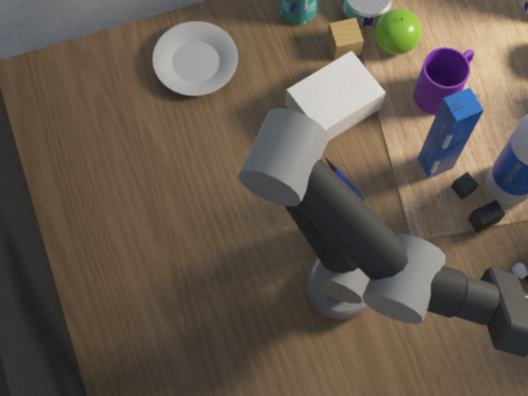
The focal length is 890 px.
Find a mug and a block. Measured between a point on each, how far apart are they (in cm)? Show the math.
Mug: pixel (443, 73), depth ≈ 151.3 cm
Block: pixel (486, 216), depth ≈ 139.7 cm
Difference across the image ≈ 24.4 cm
Depth difference = 151.3 − 139.7 = 11.6 cm
Total distance = √(difference across the image² + depth difference²) = √(24.4² + 11.6²) = 27.0 cm
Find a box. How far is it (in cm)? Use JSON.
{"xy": [450, 132], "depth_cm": 130.1}
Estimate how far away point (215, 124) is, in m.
1.493
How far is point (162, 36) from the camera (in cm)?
153.4
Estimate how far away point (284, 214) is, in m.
1.437
